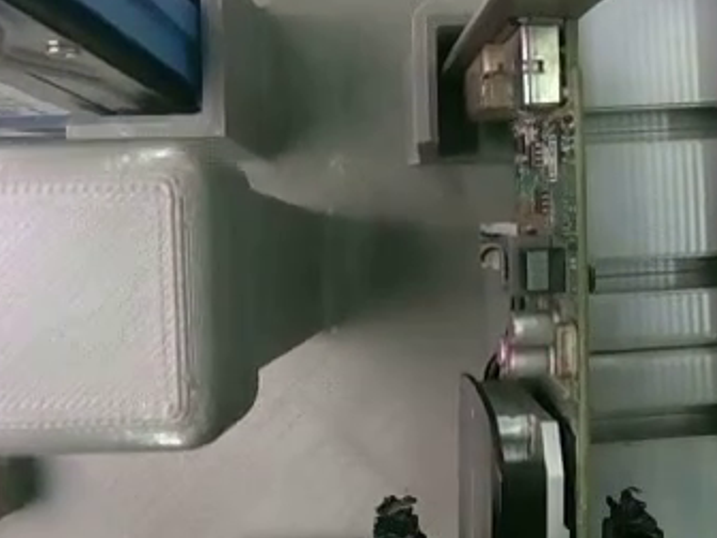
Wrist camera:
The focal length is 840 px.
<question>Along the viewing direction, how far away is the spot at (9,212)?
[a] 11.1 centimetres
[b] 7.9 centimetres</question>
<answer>[b]</answer>
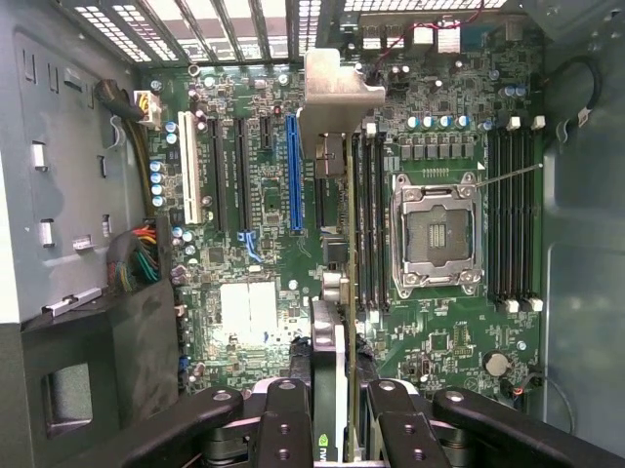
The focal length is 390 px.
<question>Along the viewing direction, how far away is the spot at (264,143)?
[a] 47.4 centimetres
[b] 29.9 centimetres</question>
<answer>[b]</answer>
